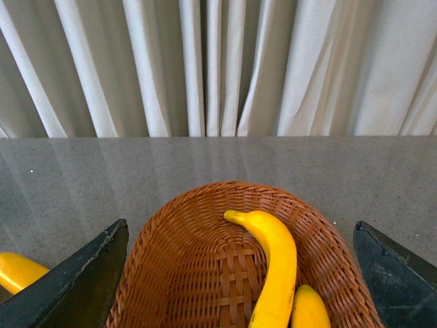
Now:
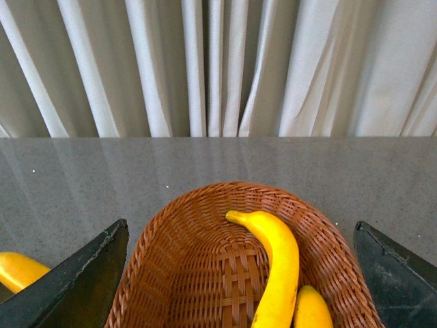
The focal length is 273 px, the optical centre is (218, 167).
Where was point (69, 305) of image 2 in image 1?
on the gripper
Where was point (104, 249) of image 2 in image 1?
on the gripper
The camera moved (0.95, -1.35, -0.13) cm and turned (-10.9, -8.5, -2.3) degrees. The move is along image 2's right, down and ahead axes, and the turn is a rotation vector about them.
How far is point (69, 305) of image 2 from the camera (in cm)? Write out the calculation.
Match in image 1: it moves with the camera, so can't triangulate
Depth by eye ≈ 6.6 cm
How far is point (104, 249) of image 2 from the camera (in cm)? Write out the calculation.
Match in image 1: it moves with the camera, so can't triangulate
Depth by eye ≈ 8.1 cm
